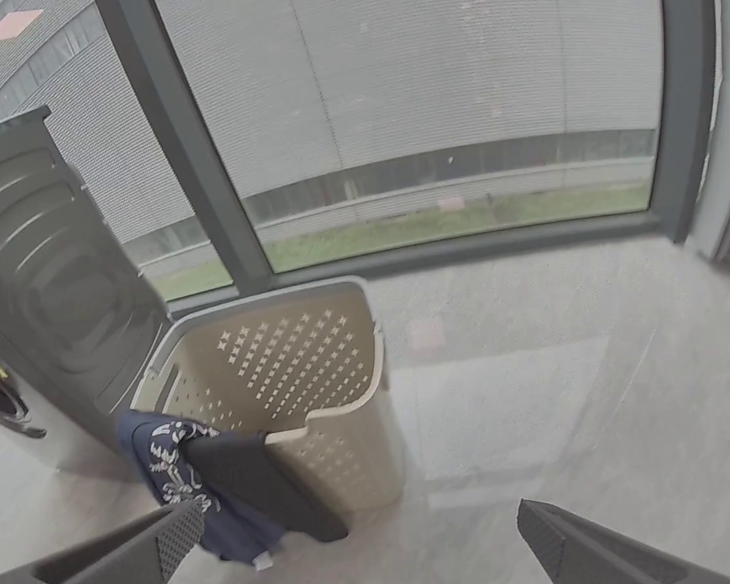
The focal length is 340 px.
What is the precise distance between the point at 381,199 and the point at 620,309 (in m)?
0.775

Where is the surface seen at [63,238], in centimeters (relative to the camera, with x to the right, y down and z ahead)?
(-60.8, -12.7, 54.3)

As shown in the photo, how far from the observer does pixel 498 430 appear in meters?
0.630

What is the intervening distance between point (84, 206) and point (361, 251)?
33.26 inches

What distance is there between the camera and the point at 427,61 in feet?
2.746

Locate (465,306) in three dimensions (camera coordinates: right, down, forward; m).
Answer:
(0.288, 0.037, 0.953)

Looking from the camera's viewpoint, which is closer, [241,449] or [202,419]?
[241,449]

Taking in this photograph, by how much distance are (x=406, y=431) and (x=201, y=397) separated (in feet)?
1.392

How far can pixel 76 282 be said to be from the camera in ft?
1.834

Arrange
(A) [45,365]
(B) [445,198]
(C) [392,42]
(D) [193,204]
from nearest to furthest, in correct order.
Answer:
(A) [45,365], (C) [392,42], (D) [193,204], (B) [445,198]

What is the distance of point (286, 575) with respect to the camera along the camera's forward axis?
0.475 metres

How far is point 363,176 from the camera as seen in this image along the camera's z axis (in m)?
1.041

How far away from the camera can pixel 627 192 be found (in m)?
1.034

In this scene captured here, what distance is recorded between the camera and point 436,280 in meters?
1.081

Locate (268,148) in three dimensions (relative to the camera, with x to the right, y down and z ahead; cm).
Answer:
(-28.7, -44.1, 97.7)

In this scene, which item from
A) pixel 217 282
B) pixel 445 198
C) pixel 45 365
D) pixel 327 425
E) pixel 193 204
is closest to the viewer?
pixel 327 425

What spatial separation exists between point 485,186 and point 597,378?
2.214 feet

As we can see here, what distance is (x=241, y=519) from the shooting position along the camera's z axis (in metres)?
0.420

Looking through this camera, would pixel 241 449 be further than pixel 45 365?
No

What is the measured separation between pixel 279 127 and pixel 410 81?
0.393 metres

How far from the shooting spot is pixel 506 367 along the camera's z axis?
0.751m

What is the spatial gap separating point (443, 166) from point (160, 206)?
3.097ft

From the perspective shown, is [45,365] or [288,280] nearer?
[45,365]
